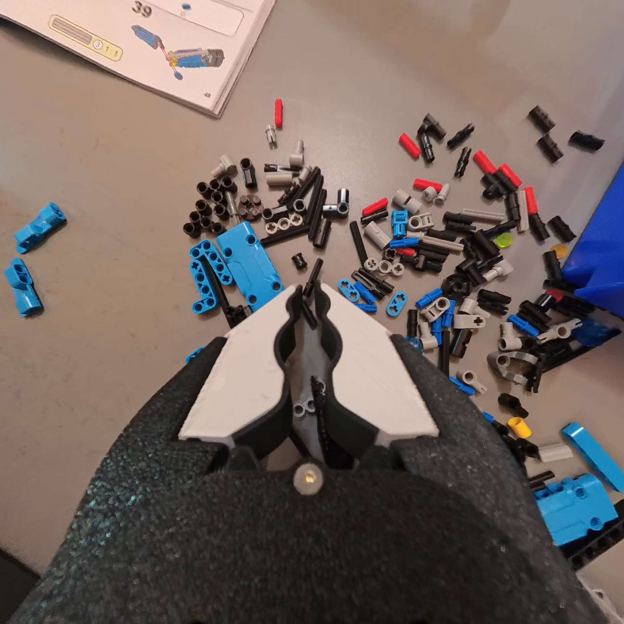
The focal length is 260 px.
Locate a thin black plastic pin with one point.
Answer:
[311,279]

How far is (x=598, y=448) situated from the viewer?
0.457 feet

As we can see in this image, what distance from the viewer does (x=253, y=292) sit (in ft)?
0.51

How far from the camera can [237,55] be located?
0.17 meters

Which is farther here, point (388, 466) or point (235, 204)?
point (235, 204)

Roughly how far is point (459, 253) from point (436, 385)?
0.11m

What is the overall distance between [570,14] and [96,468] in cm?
40.0

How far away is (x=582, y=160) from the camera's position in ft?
0.50

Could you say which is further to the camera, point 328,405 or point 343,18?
point 343,18

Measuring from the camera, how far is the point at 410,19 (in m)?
0.16

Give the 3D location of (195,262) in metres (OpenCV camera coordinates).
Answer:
(-0.071, -0.030, 0.158)

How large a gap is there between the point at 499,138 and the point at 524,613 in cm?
20.7

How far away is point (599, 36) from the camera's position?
0.511ft

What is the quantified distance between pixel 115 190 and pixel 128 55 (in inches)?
3.47

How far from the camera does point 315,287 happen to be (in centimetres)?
13.9

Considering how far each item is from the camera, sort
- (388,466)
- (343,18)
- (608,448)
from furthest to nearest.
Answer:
(343,18)
(608,448)
(388,466)

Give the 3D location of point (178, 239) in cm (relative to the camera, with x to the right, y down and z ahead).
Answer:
(-8.5, -4.7, 16.8)

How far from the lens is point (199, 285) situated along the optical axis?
0.16 meters
